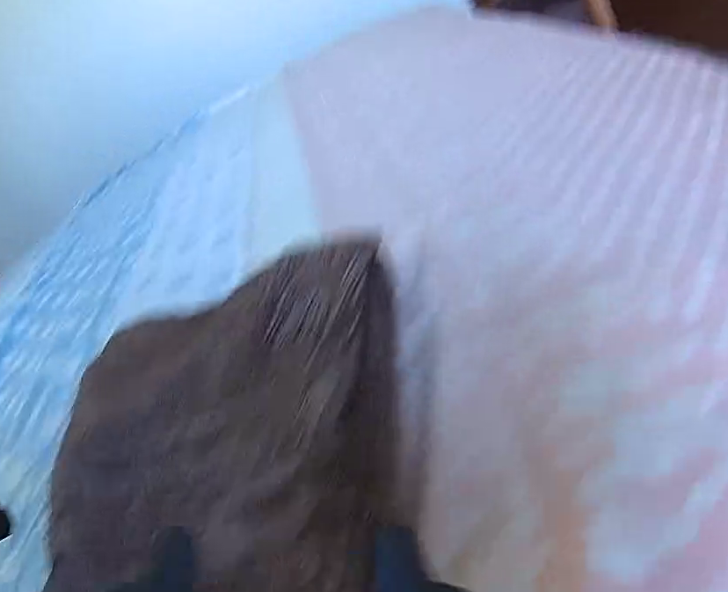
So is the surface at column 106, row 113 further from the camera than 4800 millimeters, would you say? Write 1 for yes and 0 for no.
0

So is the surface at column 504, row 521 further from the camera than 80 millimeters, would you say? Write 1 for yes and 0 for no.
1

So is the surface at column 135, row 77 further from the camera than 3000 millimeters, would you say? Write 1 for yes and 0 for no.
0

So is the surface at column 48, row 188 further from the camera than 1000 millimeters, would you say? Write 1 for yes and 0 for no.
1

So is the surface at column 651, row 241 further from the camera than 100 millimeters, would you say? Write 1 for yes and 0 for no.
1

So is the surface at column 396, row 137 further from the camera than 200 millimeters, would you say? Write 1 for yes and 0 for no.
1

